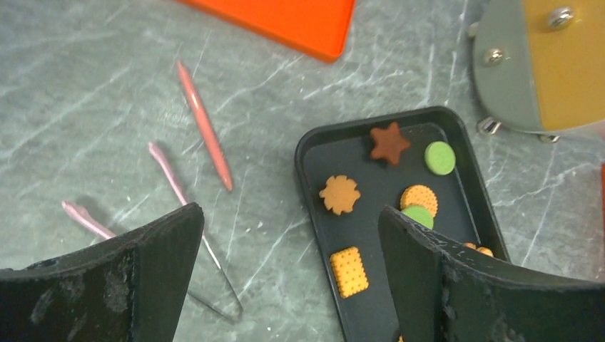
1. Scanning sideways across the image, starting from which edge, left or right, would the green round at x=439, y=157 turn up sooner?
Right
2. Suppose another picture is butted against this photo's left edge. Is the green round nearer that shared border than the opposite edge?
No
